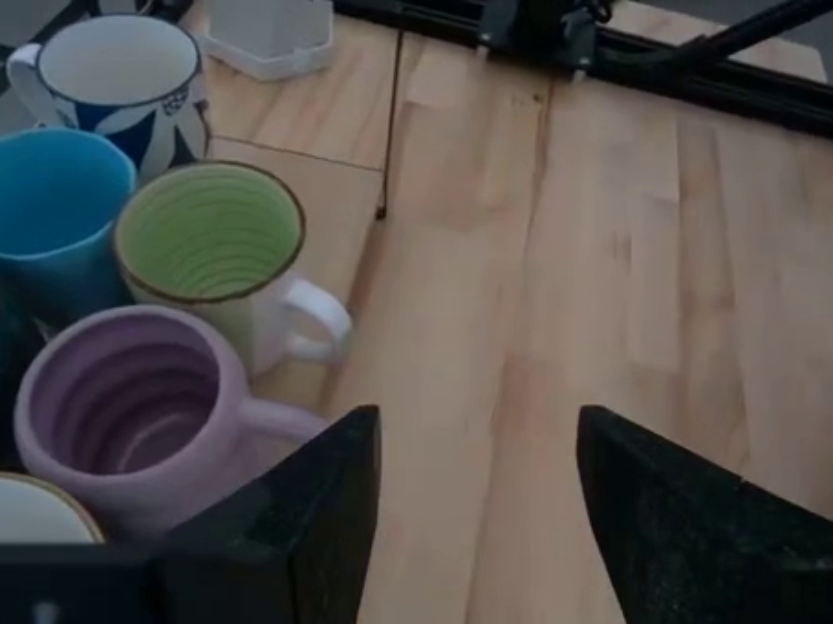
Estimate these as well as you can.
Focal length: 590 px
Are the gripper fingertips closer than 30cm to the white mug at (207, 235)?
Yep
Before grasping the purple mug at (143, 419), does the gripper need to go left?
Yep
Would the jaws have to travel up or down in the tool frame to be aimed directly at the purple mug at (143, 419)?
down
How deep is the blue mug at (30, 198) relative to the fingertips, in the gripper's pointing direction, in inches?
8.8
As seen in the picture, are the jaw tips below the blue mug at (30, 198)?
Yep
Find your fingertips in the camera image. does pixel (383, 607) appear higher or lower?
Lower
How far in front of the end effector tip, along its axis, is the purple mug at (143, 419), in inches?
6.4
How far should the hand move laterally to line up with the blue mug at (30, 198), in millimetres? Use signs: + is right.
-227
